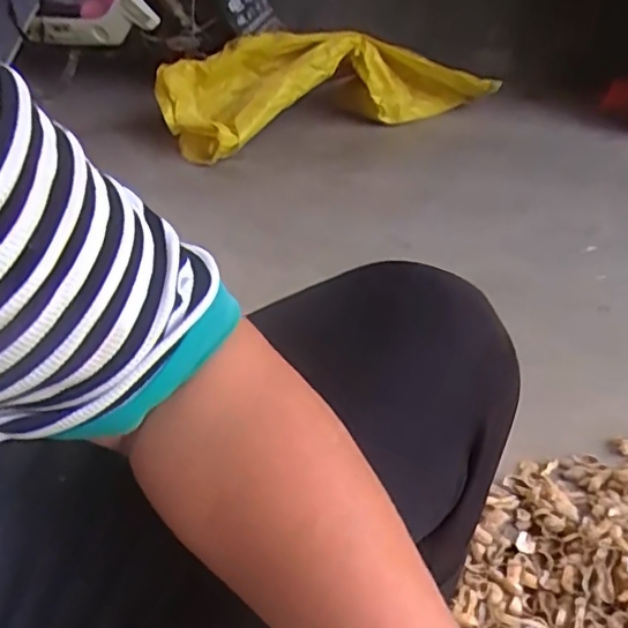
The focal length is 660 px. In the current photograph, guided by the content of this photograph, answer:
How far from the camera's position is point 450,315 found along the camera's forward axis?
14.28 inches

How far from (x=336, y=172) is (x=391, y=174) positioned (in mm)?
164

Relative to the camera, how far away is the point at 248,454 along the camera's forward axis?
0.777 ft

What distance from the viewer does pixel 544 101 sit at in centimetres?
194.5

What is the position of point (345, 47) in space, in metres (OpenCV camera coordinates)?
(0.082, -0.690, 1.700)

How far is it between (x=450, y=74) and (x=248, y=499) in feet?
5.324

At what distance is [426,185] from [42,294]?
1.171 metres

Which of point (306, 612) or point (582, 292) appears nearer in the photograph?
point (306, 612)

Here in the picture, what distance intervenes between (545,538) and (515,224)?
0.679 m

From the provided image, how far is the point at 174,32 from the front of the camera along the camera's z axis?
2033 mm

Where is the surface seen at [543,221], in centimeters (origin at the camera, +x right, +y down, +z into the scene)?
(41.5, -16.8, 118.7)

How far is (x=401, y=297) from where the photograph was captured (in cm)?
37.0

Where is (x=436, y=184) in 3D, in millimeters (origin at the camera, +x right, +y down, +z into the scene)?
(243, -256, 1294)

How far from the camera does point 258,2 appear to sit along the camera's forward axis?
206.7 centimetres

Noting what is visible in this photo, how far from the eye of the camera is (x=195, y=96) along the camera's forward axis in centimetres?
170.9

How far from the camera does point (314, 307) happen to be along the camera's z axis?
1.267 ft

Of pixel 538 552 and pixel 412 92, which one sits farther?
pixel 412 92

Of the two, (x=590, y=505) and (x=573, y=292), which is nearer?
(x=590, y=505)

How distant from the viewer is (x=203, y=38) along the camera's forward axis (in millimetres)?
2033

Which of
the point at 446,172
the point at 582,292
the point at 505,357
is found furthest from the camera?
the point at 446,172

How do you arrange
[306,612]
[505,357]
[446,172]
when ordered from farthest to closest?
[446,172]
[505,357]
[306,612]

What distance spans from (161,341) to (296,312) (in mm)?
150

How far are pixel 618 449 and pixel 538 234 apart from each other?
1.712 feet
